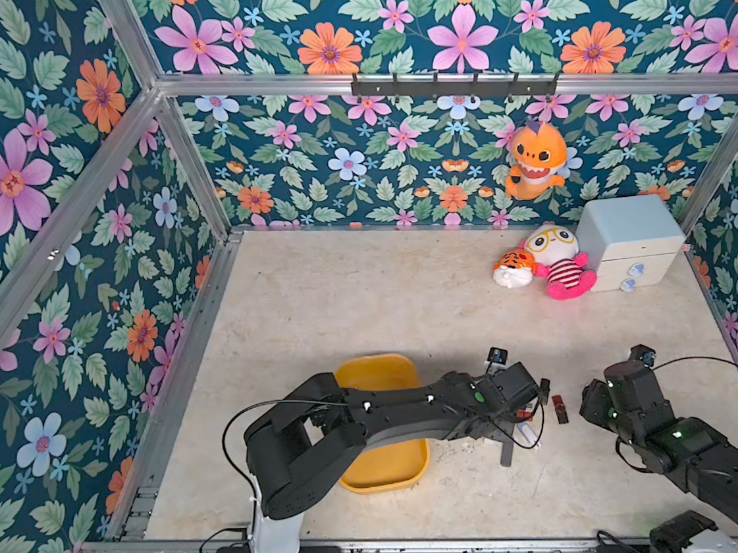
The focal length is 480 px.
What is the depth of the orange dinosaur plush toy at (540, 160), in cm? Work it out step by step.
Edges: (514, 160), (566, 160)
Actual size ≈ 10.6 cm
Size in pixels = 566 − 514 = 52 px
Depth = focal length × actual size ÷ size in pixels = 480 × 10.6 ÷ 52 = 97.8 cm
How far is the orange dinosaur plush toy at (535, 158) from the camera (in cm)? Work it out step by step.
Edges: (535, 118), (535, 197)
Actual size ≈ 17.3 cm
Size in pixels = 197 − 118 = 79 px
Depth = focal length × actual size ÷ size in pixels = 480 × 17.3 ÷ 79 = 105.1 cm
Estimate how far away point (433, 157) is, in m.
1.11
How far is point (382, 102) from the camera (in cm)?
100.3
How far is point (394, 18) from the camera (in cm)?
87.2
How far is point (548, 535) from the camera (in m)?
0.79
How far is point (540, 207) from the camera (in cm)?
122.3
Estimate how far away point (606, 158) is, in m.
1.12
